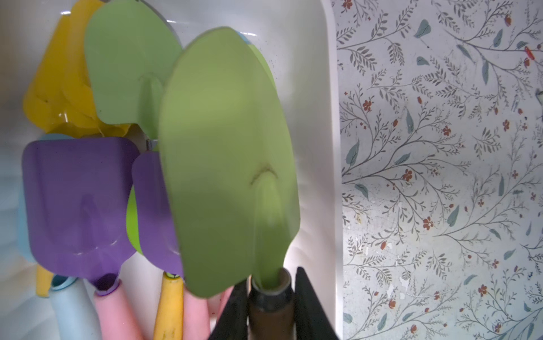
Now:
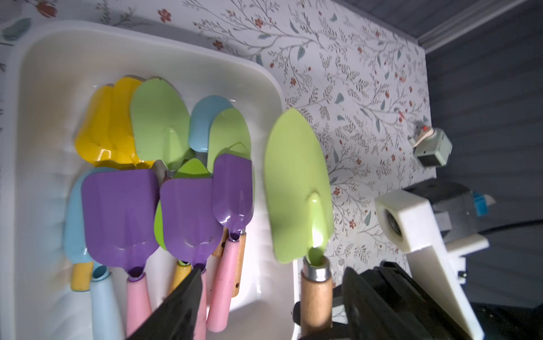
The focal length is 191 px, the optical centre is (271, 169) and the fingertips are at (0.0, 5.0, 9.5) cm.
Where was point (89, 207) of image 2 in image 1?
[31, 192]
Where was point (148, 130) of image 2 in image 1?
[112, 78]
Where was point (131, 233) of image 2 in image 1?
[91, 230]
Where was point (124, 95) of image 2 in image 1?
[80, 25]
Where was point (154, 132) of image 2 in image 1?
[124, 82]
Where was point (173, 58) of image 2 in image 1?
out of view
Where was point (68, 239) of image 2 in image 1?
[20, 232]
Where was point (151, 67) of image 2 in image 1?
out of view
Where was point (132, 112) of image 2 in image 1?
[86, 51]
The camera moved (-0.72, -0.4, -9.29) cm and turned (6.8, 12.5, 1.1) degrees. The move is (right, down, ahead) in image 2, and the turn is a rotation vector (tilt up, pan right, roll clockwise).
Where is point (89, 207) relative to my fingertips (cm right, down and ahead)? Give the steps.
Match in image 1: (31, 192)
Lens distortion: small
Without the rotation = (31, 192) rotated by (-6.8, -12.5, -1.1) degrees = (-131, 238)
Shift in x = -131 - 89 = -220 px
Pixels from centre = -131 - 271 = -402 px
Depth = (focal length * move right - pixels from centre * move ahead) / shift = (191 * (-0.72) - (-402) * (-9.29)) / (-220) = (-137.52 - 3734.58) / (-220) = -3872.1 / (-220) = 17.6 cm
Right of the camera: about -16.8 cm
Down from the camera: about 3.3 cm
From the fingertips = (right, down, depth) - fingertips = (-16.8, 3.3, 17.6) - (0.0, 5.0, 9.5) = (-16.8, -1.7, 8.1) cm
If I closed now, would that point be between the fingertips? no
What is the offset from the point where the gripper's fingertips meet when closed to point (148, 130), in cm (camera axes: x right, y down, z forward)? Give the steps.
Match in image 1: (112, 78)
Lens distortion: small
Without the rotation = (112, 78) rotated by (-6.8, -12.5, -1.1) degrees = (35, 90)
Shift in x = 35 - 148 = -113 px
Pixels from centre = 35 - 271 = -236 px
Depth = (focal length * move right - pixels from centre * move ahead) / shift = (191 * (-0.72) - (-236) * (-9.29)) / (-113) = (-137.52 - 2192.44) / (-113) = -2329.96 / (-113) = 20.6 cm
Right of the camera: about -13.3 cm
Down from the camera: about -4.0 cm
From the fingertips = (right, down, depth) - fingertips = (-13.3, -4.0, 20.6) - (0.0, 5.0, 9.5) = (-13.3, -9.0, 11.1) cm
If I closed now, would that point be between the fingertips? no
